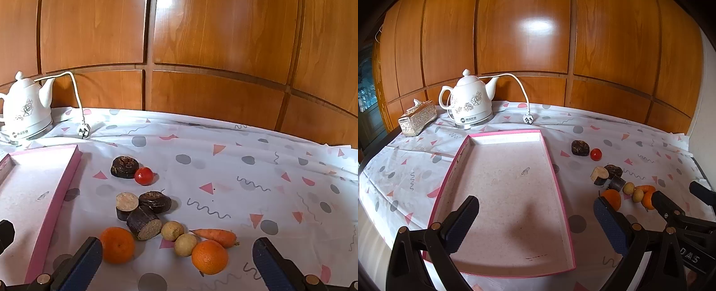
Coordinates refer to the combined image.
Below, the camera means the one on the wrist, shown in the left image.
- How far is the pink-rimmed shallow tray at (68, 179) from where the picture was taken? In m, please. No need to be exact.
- 0.27m, roughly.
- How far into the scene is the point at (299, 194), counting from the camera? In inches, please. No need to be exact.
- Estimated at 12in.
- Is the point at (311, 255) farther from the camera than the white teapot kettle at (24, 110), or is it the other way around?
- The white teapot kettle at (24, 110), it's more distant.
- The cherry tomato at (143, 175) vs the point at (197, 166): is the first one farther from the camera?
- No.
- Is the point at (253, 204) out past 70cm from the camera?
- No.
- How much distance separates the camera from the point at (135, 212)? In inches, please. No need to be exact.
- The camera is 8in from the point at (135, 212).
